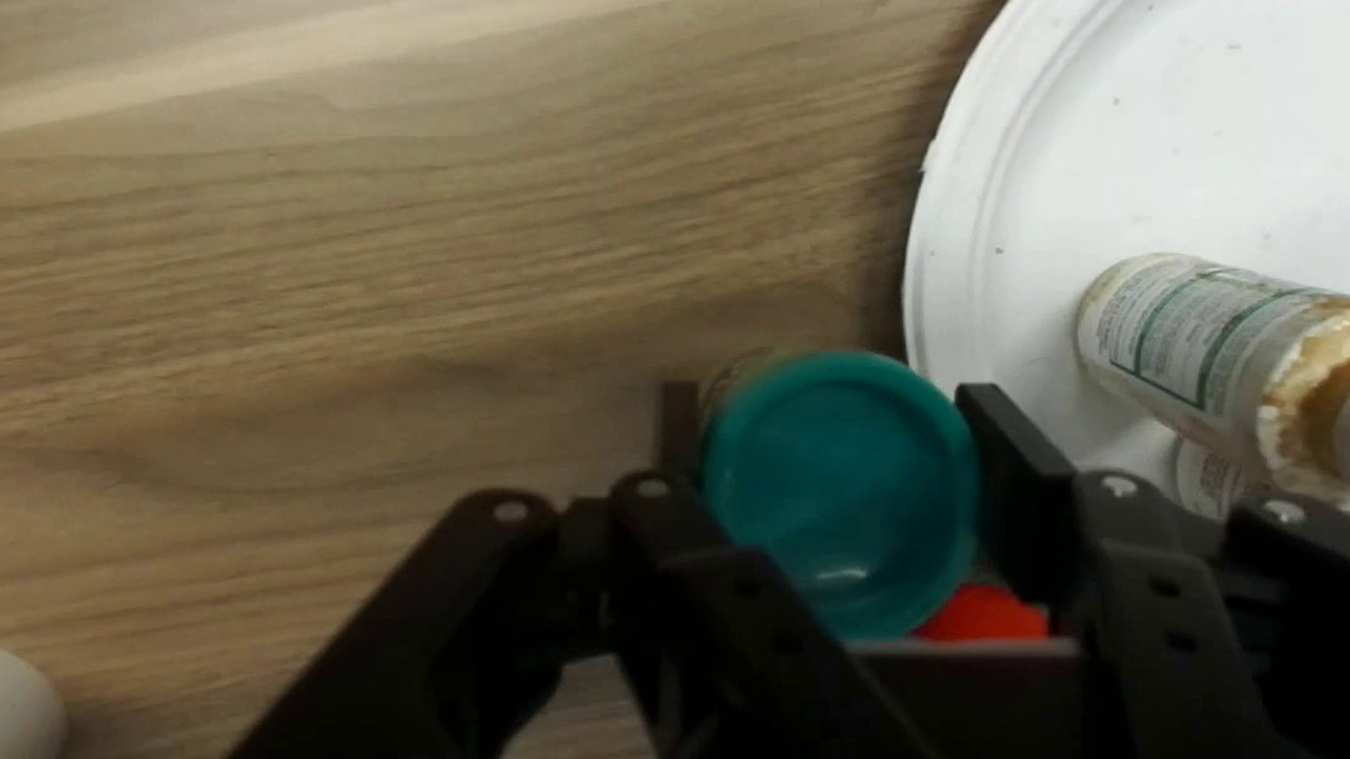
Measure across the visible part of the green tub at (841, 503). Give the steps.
True size ≈ 5.1 cm
Edges: (746, 380), (960, 582)
Size in pixels = √((960 − 746)² + (582 − 380)²) = 294 px
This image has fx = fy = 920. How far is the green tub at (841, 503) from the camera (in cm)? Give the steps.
Depth = focal length × true size ÷ size in pixels = 920 × 5.1 ÷ 294 = 16.0 cm
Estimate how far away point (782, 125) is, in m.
0.234
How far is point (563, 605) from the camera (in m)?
0.115
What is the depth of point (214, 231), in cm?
23.3
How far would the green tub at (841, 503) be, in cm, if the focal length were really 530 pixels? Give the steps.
Depth = focal length × true size ÷ size in pixels = 530 × 5.1 ÷ 294 = 9.2 cm
